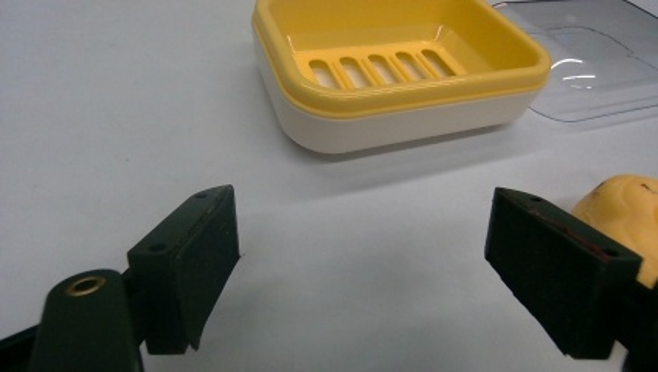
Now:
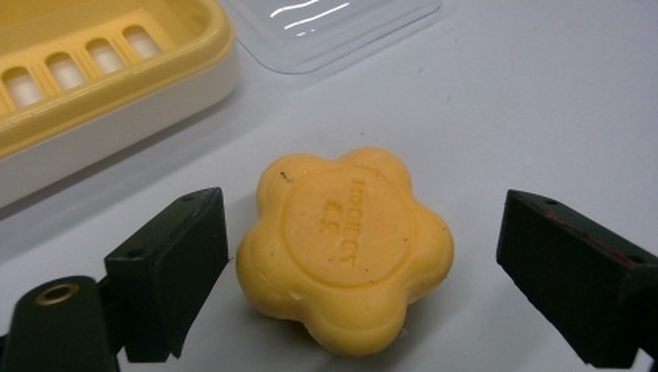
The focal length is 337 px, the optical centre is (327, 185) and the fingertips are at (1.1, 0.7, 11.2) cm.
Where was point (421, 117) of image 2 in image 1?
out of view
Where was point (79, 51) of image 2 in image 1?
[392, 58]
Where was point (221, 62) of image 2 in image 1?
[532, 92]
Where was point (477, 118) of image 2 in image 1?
out of view
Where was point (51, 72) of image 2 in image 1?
[371, 67]
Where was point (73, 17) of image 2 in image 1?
[391, 33]
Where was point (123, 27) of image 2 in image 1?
[421, 49]
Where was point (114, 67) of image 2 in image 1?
[416, 76]
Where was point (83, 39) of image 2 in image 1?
[393, 50]
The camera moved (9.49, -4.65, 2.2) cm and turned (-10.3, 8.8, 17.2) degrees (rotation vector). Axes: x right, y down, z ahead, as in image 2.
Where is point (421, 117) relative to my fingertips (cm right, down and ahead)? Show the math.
Same point in image 1: out of view, so can't triangulate
Depth ≈ 16.1 cm
Right of the camera = (x − centre x) × depth ÷ focal length = (421 − 327) × 16.1 ÷ 337 = 4.5 cm
Down from the camera = (y − centre y) × depth ÷ focal length = (117 − 185) × 16.1 ÷ 337 = -3.2 cm
Offset = (right, down, depth) − fingertips = (4.5, -3.2, 16.1) − (1.1, 0.7, 11.2) = (3.4, -3.9, 4.9) cm
Is that point where the fingertips would close? no
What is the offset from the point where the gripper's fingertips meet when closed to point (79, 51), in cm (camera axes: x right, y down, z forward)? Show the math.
Same point in image 1: (392, 58)
Lens distortion: small
Without the rotation = (392, 58) rotated by (10.3, -8.8, -17.2) degrees = (291, -22)
Shift in x = 291 − 79 = 212 px
Pixels from centre = 291 − 327 = -36 px
Depth = (focal length × move right − pixels from centre × move ahead) ÷ shift = (337 × 9.49 − (-36) × 2.2) ÷ 212 = (3198.13 − (-79.2)) ÷ 212 = 3277.33 ÷ 212 = 15.5 cm
Right of the camera = (x − centre x) × depth ÷ focal length = (79 − 327) × 15.5 ÷ 337 = -11.4 cm
Down from the camera = (y − centre y) × depth ÷ focal length = (51 − 185) × 15.5 ÷ 337 = -6.2 cm
Offset = (right, down, depth) − fingertips = (-11.4, -6.2, 15.5) − (1.1, 0.7, 11.2) = (-12.5, -6.9, 4.3) cm
Is that point where the fingertips would close? no
